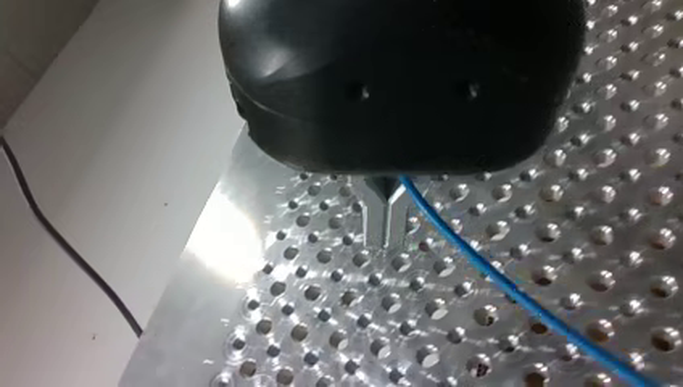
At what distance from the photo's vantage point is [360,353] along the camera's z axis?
0.678 ft

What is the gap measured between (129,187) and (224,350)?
143.1 cm

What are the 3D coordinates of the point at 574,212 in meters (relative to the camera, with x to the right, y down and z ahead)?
(0.095, 0.001, 0.205)

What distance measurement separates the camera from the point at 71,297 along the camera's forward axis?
1273 mm

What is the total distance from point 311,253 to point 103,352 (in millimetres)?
1089

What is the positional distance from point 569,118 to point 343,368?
15.4cm

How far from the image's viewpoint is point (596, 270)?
0.188 meters

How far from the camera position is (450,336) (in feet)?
0.643

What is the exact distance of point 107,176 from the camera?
1595 millimetres

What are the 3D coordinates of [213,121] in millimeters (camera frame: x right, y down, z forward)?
(-427, -278, 1565)

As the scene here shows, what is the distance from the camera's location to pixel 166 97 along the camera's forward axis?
1.740 meters

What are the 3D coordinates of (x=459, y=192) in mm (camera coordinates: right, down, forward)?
(53, -8, 231)

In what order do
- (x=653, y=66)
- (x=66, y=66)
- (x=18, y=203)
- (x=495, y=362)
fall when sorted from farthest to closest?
(x=66, y=66) > (x=18, y=203) > (x=653, y=66) > (x=495, y=362)

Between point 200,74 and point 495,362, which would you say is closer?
point 495,362

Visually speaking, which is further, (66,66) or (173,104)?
(66,66)

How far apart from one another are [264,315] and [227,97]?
1.474 metres

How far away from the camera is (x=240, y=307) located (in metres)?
0.243

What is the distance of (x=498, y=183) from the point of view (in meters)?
0.226

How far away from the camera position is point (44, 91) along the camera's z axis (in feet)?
7.079

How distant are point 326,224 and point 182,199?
1245 millimetres

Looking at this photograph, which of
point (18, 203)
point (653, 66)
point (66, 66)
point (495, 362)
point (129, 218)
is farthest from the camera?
point (66, 66)

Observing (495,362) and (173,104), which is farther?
(173,104)

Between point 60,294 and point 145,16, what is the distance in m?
1.396
